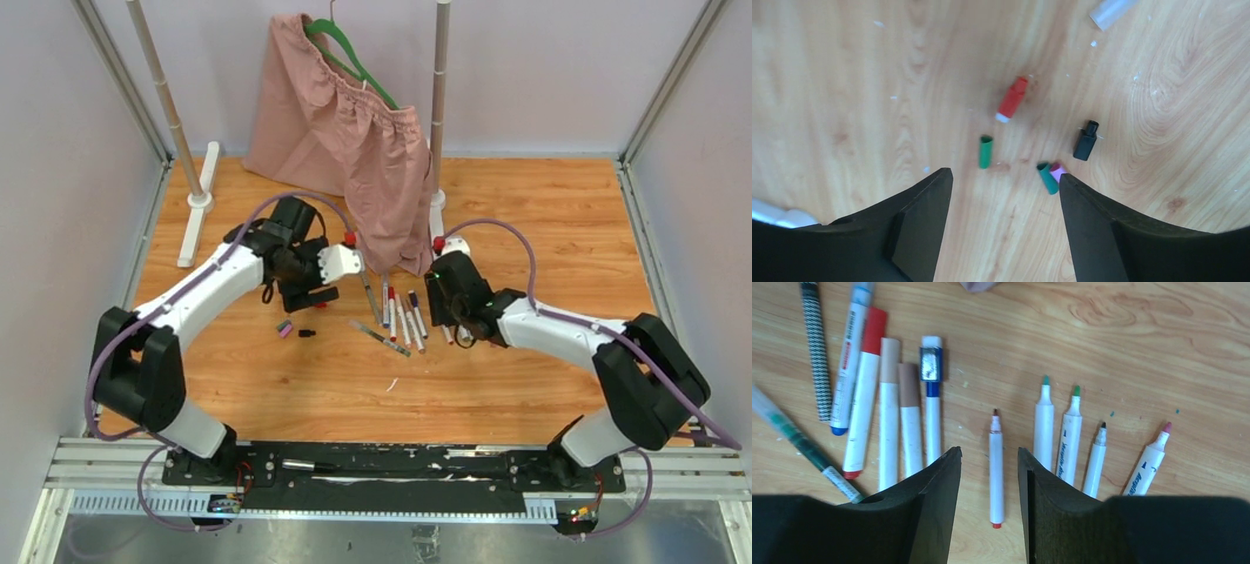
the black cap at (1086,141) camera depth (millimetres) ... 206
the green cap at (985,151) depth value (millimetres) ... 237
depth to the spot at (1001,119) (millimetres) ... 215
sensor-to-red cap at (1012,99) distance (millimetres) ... 203
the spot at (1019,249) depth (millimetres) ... 304
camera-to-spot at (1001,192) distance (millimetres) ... 268
